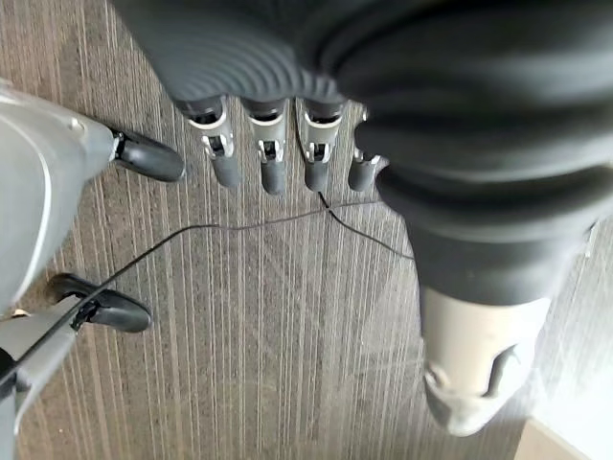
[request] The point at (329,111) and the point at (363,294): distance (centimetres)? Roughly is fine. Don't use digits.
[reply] Sixty-six centimetres.
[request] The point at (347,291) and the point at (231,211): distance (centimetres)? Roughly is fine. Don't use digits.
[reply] Thirty-four centimetres.
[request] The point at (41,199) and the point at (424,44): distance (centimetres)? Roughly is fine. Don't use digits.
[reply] Twenty-six centimetres.
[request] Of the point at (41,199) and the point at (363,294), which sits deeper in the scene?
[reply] The point at (363,294).
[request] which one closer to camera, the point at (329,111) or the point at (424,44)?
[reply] The point at (424,44).
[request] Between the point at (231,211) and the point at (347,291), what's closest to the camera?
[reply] The point at (231,211).
